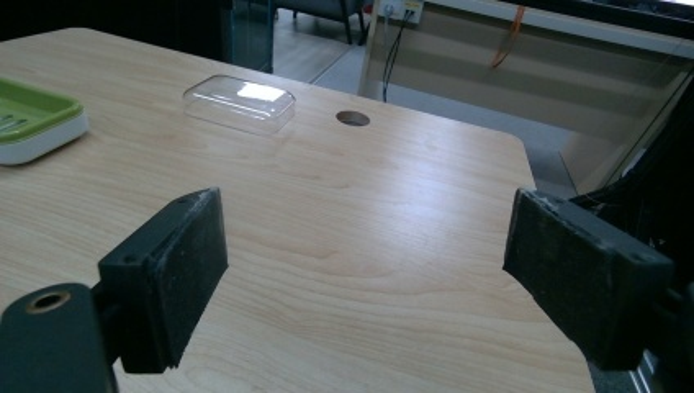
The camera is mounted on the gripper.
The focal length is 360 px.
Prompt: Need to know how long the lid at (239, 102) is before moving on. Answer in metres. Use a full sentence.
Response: Measured end to end, the lid at (239, 102) is approximately 0.132 m.

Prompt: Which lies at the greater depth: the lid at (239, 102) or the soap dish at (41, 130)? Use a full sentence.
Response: Measured from the camera, the farther of the lid at (239, 102) and the soap dish at (41, 130) is the lid.

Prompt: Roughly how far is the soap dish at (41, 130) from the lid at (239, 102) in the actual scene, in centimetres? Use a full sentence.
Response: The 3D distance between the soap dish at (41, 130) and the lid at (239, 102) comes to 19.5 cm.

